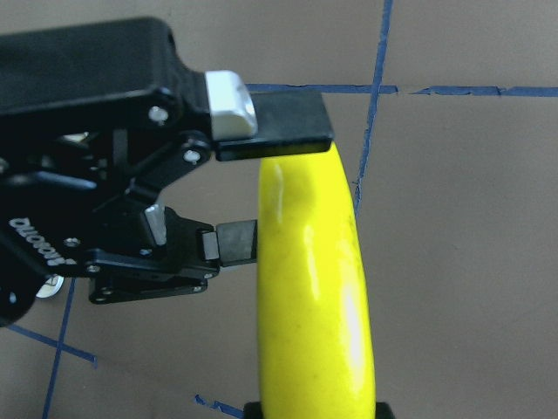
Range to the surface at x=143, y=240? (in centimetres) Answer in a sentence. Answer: The surface at x=143, y=240 sits about 17.9 cm away.
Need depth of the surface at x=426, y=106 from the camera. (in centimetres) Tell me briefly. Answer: Somewhere near 43.7 cm.
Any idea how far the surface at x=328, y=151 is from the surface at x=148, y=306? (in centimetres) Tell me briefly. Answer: About 46.9 cm, straight-line.
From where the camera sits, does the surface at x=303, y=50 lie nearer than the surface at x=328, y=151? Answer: No
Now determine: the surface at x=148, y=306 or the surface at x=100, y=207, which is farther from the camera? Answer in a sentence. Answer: The surface at x=148, y=306 is the more distant one.
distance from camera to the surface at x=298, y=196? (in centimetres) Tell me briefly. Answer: 14.1 cm or so.
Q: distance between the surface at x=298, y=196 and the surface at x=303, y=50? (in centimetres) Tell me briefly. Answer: About 41.2 cm.
